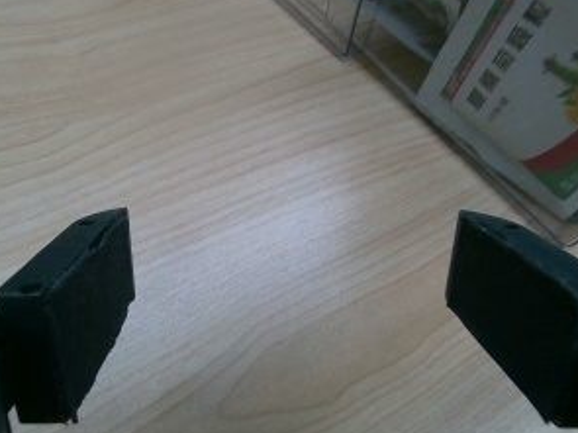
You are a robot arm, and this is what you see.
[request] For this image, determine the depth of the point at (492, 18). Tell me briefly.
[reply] The point at (492, 18) sits about 0.157m away.
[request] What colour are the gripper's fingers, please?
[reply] Black
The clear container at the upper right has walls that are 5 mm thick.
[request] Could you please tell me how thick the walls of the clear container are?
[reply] The walls of the clear container are 5 mm thick.
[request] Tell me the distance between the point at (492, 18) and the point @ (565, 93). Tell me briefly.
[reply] Just about 0.036m.
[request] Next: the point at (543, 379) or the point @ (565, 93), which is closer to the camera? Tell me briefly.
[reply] The point at (543, 379) is closer.
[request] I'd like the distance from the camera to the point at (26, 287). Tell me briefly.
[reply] 0.062m from the camera.
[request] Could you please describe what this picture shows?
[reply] Two dark gripper fingers are held over a light wood-grain surface, with a clear container holding printed items at the upper right.
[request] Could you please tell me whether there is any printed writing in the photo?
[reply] Yes, there is printed writing on an item at the upper right.
